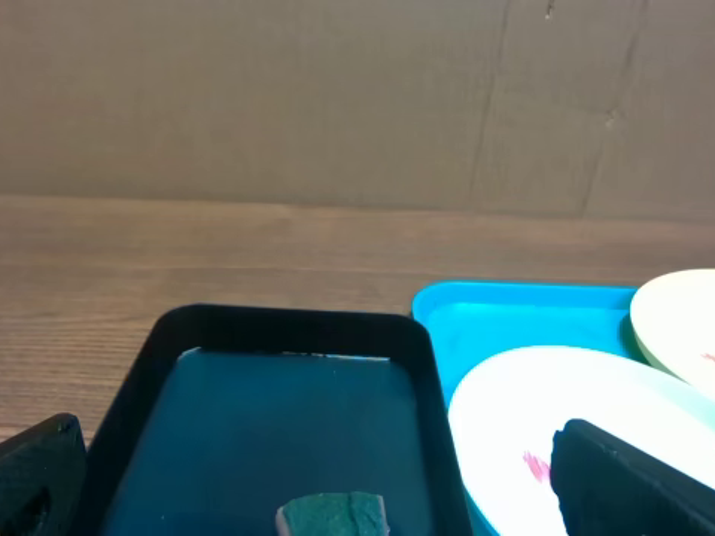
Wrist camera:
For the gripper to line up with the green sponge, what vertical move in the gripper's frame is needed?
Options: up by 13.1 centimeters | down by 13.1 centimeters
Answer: down by 13.1 centimeters
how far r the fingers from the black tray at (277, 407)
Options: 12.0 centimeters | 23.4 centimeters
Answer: 23.4 centimeters
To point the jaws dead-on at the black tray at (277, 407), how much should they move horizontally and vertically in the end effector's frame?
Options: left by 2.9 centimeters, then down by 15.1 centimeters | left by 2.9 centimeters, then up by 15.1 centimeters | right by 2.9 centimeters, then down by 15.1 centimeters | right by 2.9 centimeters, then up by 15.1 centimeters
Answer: left by 2.9 centimeters, then down by 15.1 centimeters
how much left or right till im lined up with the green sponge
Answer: Right by 0.3 centimeters
